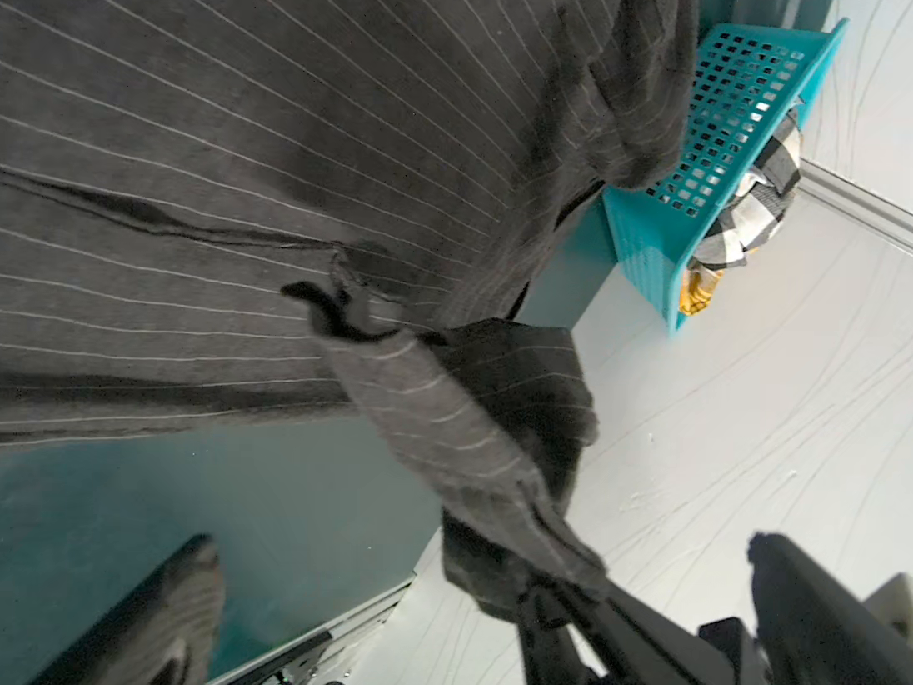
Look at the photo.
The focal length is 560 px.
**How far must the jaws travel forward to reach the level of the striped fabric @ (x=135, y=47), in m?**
0.09 m or so.

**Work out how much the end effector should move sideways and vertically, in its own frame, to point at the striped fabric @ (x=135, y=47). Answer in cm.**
It's 9 cm left and 7 cm up.

